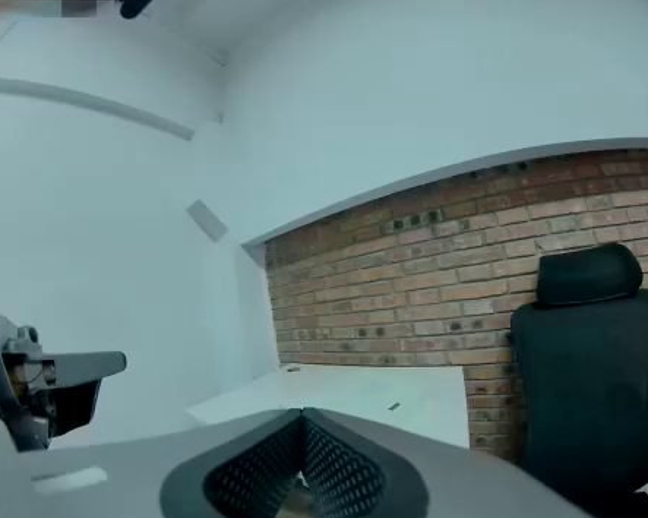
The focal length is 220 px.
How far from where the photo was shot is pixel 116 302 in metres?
0.649

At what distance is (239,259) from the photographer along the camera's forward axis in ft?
3.533

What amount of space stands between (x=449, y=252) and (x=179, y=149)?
1407 millimetres

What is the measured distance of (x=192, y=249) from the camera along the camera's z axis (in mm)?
1008

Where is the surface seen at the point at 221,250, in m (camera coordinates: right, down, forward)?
(-0.530, -0.054, 1.090)

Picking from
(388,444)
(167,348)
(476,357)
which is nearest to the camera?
(388,444)

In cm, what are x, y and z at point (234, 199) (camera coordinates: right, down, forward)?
(-47.2, -33.1, 114.3)

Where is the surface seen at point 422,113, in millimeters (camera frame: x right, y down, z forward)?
(338, -510, 696)

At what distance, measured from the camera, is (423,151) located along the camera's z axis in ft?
2.260

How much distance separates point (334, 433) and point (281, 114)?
49.32 inches

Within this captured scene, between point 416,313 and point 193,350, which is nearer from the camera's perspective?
point 416,313

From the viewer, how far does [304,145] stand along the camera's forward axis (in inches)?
36.71

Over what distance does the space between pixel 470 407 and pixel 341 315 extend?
63.3 centimetres

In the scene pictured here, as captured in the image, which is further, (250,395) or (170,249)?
(170,249)

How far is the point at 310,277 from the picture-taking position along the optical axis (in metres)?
1.041

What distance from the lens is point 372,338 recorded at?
85.5 centimetres

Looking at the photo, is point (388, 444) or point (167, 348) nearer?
point (388, 444)

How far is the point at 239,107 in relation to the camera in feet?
3.992

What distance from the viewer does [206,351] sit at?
904mm

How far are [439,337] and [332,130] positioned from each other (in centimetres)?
89.2

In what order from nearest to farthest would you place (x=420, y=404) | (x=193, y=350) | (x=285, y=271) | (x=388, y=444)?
(x=388, y=444), (x=420, y=404), (x=193, y=350), (x=285, y=271)

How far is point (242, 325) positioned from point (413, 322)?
759mm

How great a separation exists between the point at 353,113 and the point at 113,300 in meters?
1.192
